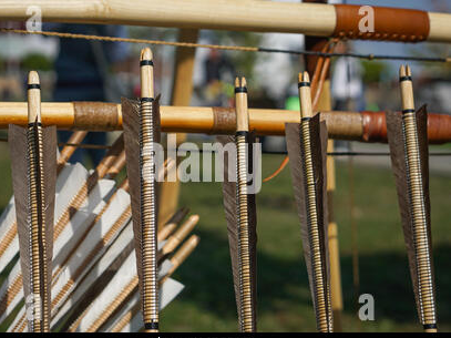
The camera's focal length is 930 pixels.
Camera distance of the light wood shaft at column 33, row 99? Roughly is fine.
86 centimetres.
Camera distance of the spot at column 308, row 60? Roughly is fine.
105 centimetres.
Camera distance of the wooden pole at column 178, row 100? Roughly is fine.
117 centimetres.
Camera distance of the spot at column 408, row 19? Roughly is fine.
100 centimetres.
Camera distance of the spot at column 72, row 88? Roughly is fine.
163 centimetres.
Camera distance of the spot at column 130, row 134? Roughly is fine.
87 centimetres.
